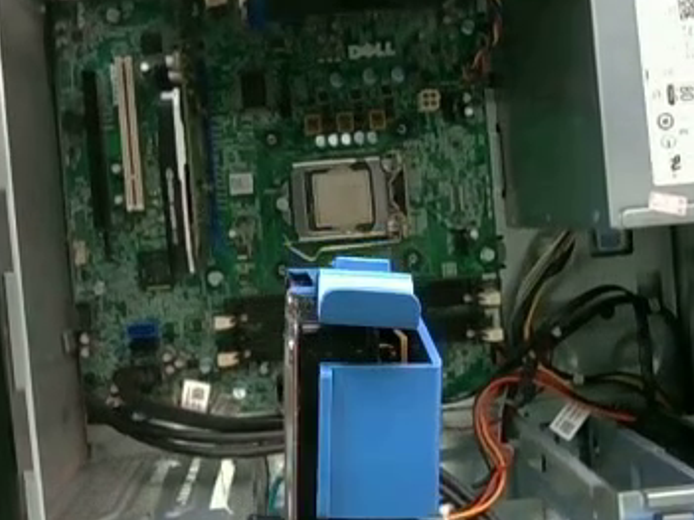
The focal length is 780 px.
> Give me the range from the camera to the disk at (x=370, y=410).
About 12.4 centimetres from the camera.
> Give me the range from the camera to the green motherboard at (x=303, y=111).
About 44.5 centimetres from the camera.
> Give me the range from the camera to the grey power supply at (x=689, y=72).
About 31.7 centimetres from the camera.
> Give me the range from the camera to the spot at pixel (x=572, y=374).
About 45.2 centimetres from the camera.
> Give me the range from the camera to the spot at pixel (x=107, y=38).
About 43.4 centimetres from the camera.
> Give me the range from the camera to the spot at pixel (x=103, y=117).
About 43.4 centimetres from the camera.
